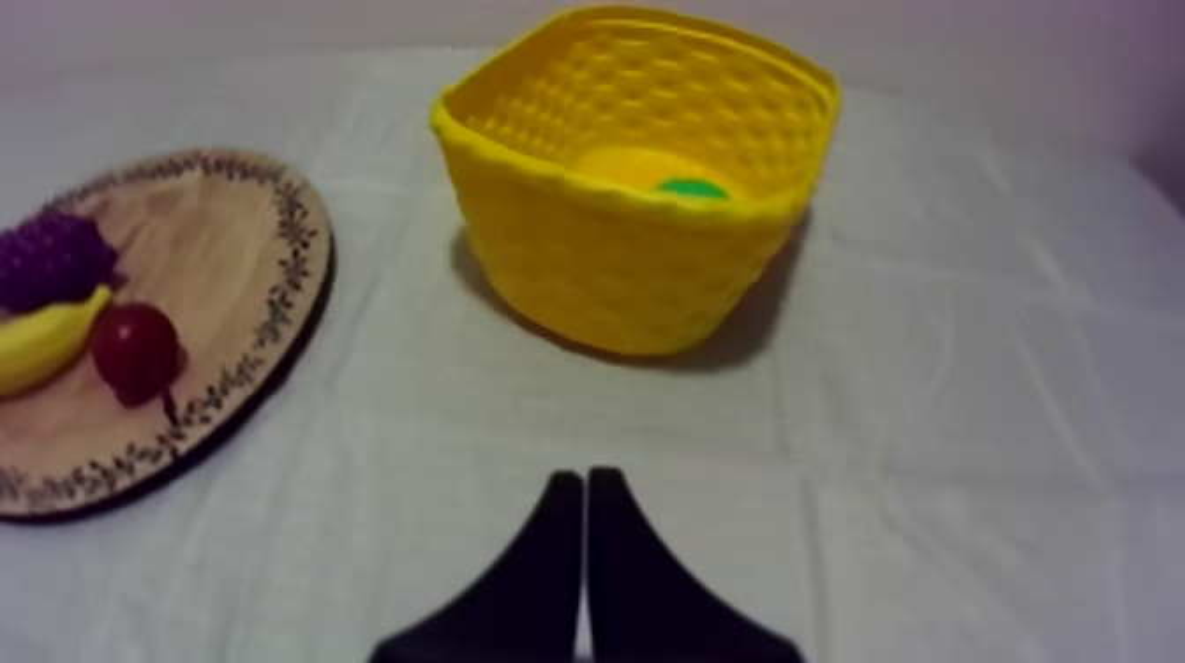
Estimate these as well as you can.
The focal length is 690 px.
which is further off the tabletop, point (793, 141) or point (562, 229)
point (562, 229)
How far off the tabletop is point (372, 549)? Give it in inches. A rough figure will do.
0
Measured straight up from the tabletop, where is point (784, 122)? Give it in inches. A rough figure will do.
2
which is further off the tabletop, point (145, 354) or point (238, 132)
point (145, 354)
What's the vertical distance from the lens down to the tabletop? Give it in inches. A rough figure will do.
10
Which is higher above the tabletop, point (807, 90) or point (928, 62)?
point (807, 90)
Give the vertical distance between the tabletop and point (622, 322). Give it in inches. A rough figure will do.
1
